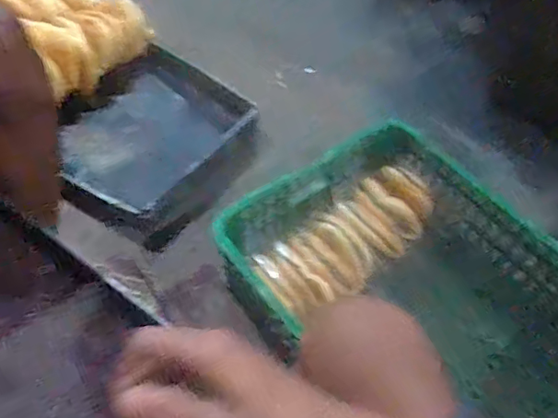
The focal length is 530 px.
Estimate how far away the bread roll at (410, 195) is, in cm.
94.0
